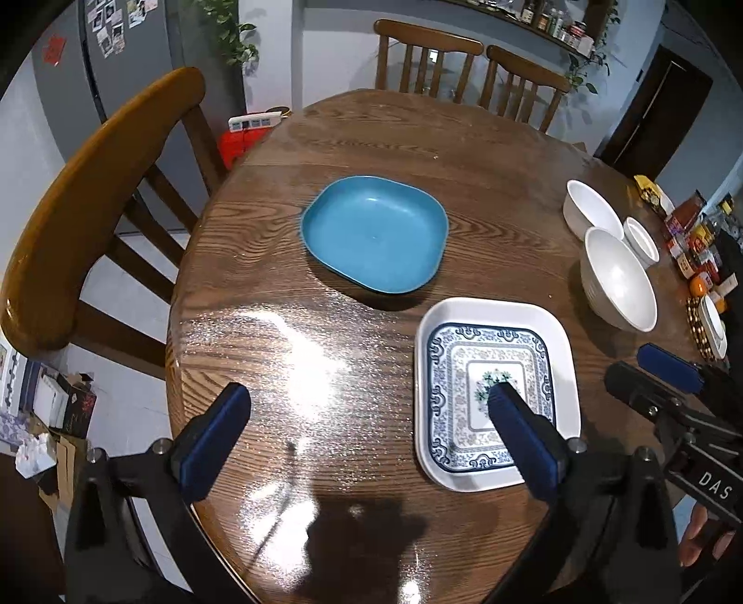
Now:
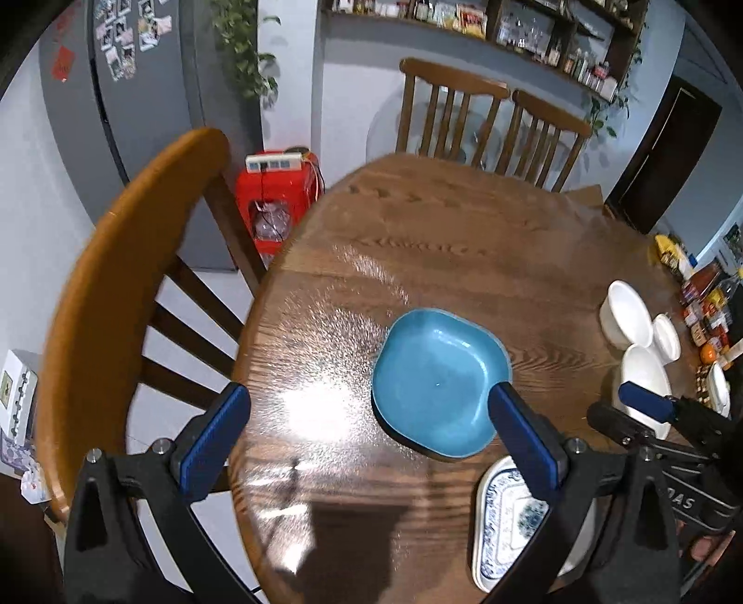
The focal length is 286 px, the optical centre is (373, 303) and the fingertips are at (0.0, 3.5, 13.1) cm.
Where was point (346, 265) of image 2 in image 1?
[300, 158]
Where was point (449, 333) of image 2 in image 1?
[387, 196]
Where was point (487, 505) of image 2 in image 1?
[431, 361]
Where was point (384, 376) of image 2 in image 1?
[316, 225]
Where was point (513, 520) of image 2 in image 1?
[469, 389]
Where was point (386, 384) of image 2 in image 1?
[318, 232]
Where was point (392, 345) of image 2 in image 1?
[325, 201]
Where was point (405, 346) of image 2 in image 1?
[339, 204]
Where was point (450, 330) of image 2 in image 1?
[387, 193]
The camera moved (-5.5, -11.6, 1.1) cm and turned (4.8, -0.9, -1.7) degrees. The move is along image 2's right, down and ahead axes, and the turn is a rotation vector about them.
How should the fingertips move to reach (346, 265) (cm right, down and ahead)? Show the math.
Same point in image 1: (300, 158)
Lens distortion: too large to triangulate
Estimated depth ≈ 32.9 cm
Right of the camera ≈ -3.2 cm
Down from the camera ≈ -4.5 cm
From the fingertips = (right, down, depth) − fingertips = (-3.2, -4.5, 32.9) − (0.0, 3.5, 13.1) = (-3.2, -8.0, 19.8) cm
Would closing now pinch that exact spot? no
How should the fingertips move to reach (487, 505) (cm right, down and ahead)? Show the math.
Same point in image 1: (431, 361)
Lens distortion: too large to triangulate
Estimated depth ≈ 19.0 cm
Right of the camera ≈ 10.0 cm
Down from the camera ≈ 17.8 cm
From the fingertips = (right, down, depth) − fingertips = (10.0, 17.8, 19.0) − (0.0, 3.5, 13.1) = (10.0, 14.3, 5.9) cm
Would closing now pinch that exact spot? no
